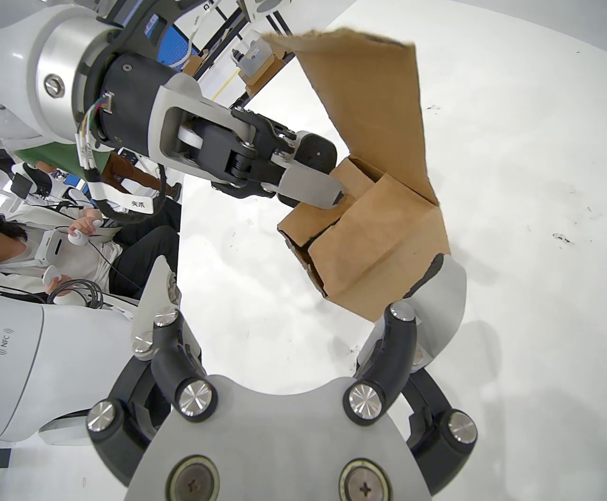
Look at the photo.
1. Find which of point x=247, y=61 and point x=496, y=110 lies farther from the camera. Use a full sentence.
Between point x=247, y=61 and point x=496, y=110, the one lying at greater depth is point x=247, y=61.
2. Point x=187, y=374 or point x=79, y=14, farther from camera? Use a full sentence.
Between point x=187, y=374 and point x=79, y=14, the object deeper in the scene is point x=79, y=14.
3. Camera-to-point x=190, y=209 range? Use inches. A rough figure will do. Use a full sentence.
Point x=190, y=209 is at a depth of 20 inches.
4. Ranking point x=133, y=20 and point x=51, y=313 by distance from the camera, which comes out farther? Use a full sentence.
In terms of distance to the camera, between point x=133, y=20 and point x=51, y=313 the larger belongs to point x=51, y=313.
